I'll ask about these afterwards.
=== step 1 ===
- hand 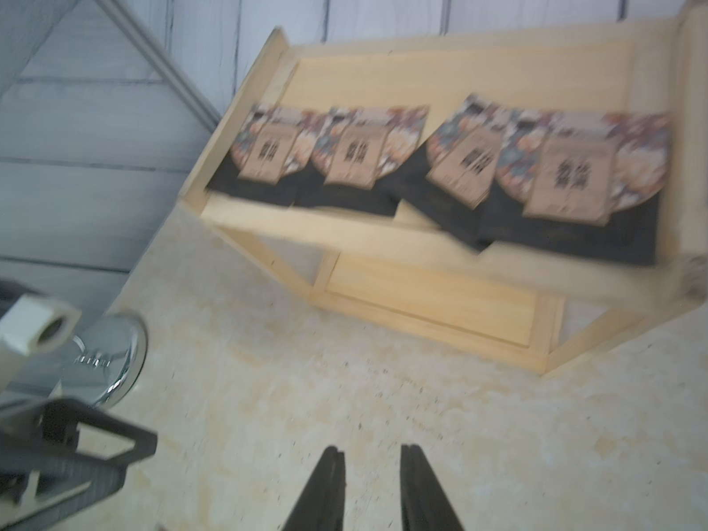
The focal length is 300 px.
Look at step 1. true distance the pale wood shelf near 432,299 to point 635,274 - 228 millimeters
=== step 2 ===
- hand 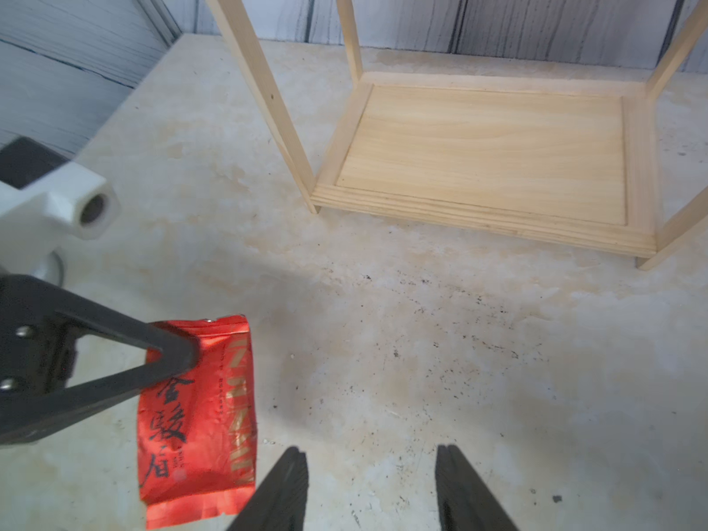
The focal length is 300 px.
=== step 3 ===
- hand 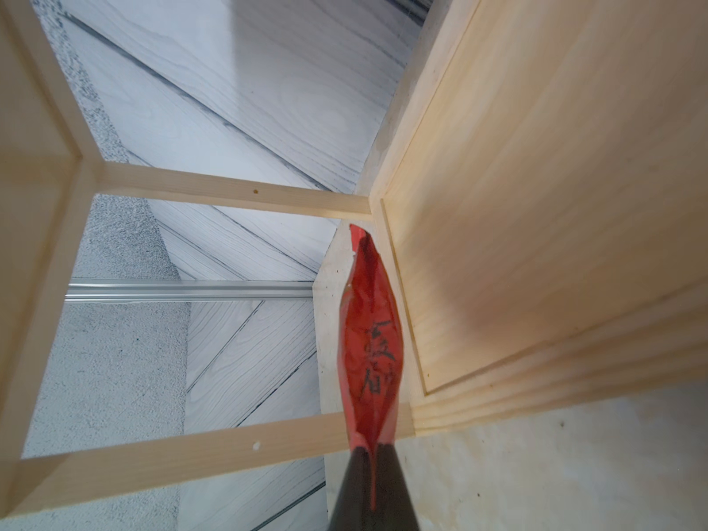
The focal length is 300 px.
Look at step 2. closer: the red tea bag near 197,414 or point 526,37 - the red tea bag near 197,414
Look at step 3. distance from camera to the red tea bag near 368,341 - 101 millimeters
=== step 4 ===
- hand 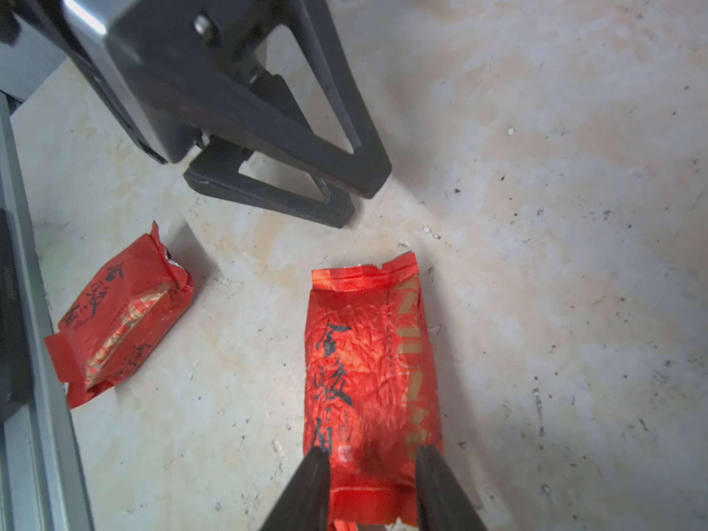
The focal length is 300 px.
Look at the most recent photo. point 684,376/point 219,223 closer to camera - point 684,376
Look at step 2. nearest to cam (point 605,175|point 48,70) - point 605,175
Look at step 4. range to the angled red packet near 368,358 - 105 millimeters
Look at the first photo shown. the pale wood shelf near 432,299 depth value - 351 millimeters
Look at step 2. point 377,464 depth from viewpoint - 207 millimeters
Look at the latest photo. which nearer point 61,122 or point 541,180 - point 541,180
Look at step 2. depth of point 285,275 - 294 millimeters
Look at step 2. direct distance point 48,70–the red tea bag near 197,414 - 571 millimeters
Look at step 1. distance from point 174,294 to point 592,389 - 601 millimeters
